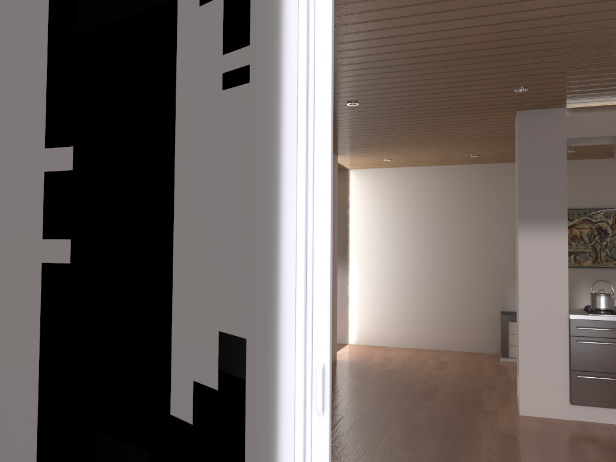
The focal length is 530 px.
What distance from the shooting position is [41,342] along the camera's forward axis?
207cm

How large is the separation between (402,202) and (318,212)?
6427mm

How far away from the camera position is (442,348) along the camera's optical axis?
7.76 m

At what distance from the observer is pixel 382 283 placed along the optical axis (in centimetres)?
808

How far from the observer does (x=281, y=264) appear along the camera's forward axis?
1.77 m

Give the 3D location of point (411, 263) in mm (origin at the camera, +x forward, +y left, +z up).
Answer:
(7955, -1538, -480)

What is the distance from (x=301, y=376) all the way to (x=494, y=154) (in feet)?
19.4

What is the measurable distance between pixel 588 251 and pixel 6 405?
712cm

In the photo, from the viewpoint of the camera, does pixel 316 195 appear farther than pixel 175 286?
No

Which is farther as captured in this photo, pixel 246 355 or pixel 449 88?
pixel 449 88

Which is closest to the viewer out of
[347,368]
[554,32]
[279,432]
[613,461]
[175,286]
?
[279,432]

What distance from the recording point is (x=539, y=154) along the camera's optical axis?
15.5ft

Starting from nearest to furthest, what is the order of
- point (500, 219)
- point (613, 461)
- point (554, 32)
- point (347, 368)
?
point (554, 32) < point (613, 461) < point (347, 368) < point (500, 219)

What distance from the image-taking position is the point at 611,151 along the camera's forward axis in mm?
6691

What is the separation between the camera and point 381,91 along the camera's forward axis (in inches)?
167

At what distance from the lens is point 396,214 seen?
8.05m

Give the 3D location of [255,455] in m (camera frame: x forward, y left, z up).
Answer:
(1.77, 0.17, -0.75)

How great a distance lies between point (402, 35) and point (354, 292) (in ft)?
18.0

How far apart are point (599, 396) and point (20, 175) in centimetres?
453

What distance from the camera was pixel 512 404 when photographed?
5016 mm

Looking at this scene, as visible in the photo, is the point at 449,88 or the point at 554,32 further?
the point at 449,88

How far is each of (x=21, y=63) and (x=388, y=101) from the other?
3023mm

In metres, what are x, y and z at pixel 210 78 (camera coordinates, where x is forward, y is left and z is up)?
(1.88, 0.34, 0.54)
